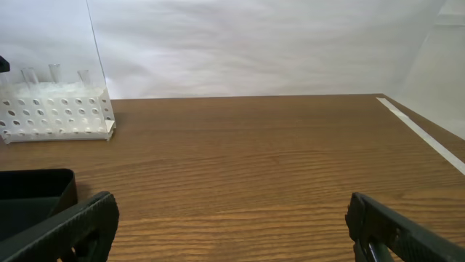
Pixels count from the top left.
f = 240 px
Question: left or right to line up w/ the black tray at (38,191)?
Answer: left

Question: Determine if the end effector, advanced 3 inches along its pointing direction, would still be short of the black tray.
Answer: yes

